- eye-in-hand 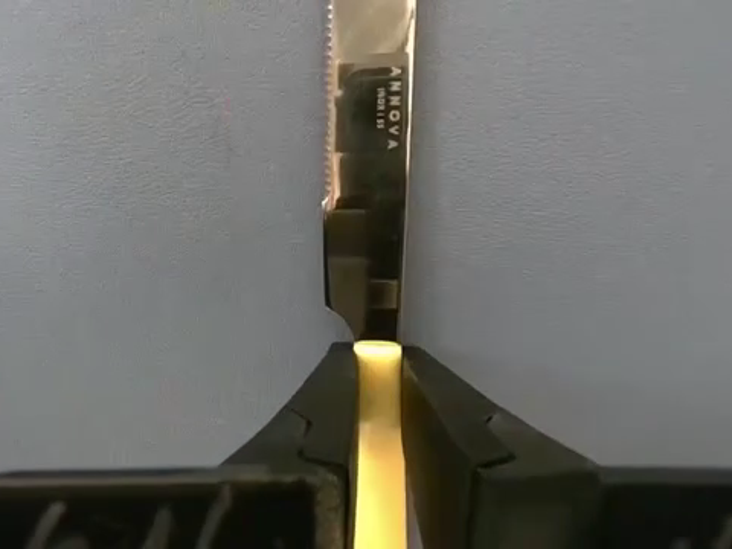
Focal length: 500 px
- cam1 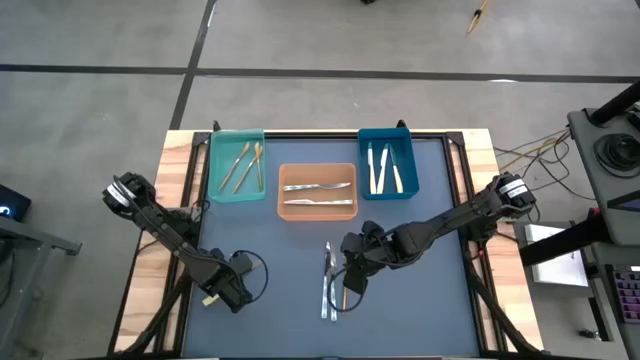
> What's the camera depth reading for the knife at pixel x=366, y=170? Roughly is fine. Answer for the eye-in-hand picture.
Seen from the camera, the knife at pixel x=366, y=170 lies at a depth of 3 in.
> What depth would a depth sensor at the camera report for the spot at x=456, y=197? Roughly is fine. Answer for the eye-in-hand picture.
Relative to the camera, the spot at x=456, y=197 sits at a depth of 3 in.
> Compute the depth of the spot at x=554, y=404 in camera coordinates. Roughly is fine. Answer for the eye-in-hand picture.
From where the picture was taken, the spot at x=554, y=404 is about 4 in away.
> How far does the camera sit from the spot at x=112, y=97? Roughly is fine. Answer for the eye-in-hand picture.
Seen from the camera, the spot at x=112, y=97 lies at a depth of 3 in.
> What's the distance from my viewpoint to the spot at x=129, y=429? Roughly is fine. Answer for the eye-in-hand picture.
The camera is separated from the spot at x=129, y=429 by 4 in.
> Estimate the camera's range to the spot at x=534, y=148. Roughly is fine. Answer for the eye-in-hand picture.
Seen from the camera, the spot at x=534, y=148 lies at a depth of 3 in.
